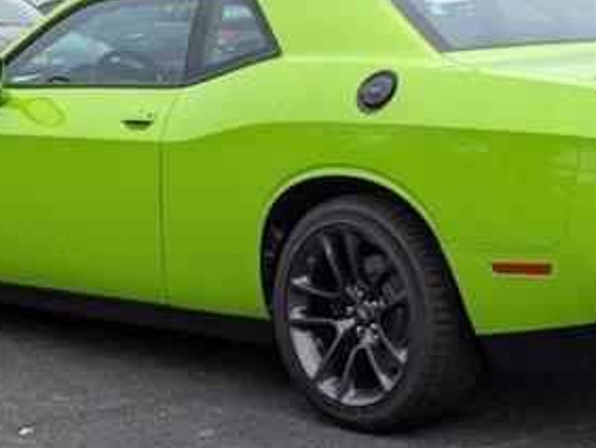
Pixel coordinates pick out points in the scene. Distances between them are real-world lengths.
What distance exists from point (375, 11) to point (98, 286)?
5.09 feet

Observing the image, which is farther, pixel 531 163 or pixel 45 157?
pixel 45 157

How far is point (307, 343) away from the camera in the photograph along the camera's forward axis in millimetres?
5593

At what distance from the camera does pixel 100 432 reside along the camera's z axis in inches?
218

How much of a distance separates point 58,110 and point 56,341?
104 cm

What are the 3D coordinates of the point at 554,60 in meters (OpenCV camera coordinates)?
(0.81, -0.51, 5.33)

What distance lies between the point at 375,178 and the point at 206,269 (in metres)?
0.91

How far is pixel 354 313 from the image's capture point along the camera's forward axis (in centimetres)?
544

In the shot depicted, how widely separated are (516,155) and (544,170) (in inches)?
4.1

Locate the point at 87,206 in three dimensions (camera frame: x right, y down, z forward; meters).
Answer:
(-0.77, -0.07, 6.25)

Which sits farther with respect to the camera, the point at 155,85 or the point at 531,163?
the point at 155,85

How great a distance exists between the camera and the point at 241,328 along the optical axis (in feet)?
19.5

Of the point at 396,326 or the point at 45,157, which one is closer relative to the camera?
the point at 396,326

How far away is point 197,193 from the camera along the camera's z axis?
5842 mm

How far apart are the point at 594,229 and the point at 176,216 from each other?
1743 mm

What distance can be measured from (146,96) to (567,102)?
183cm

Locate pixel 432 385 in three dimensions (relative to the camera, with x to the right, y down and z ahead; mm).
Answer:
(411, 495, 5201)

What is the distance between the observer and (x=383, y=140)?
522 centimetres

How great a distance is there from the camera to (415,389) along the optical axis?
5.21 m

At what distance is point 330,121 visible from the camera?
5.39 metres

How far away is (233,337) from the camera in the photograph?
602cm
